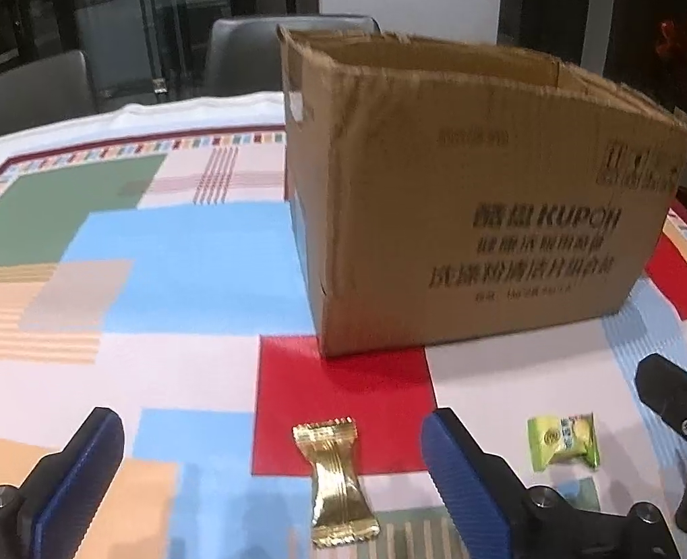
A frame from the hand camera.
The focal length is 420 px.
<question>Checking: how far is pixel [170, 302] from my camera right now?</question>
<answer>Depth: 25.5 cm.</answer>
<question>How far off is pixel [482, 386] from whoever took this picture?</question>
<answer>It's roughly 22.3 cm from the lens.</answer>
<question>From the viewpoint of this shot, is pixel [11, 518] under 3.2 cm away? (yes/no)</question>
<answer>No</answer>
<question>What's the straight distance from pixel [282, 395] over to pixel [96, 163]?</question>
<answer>Around 39.4 cm.</answer>
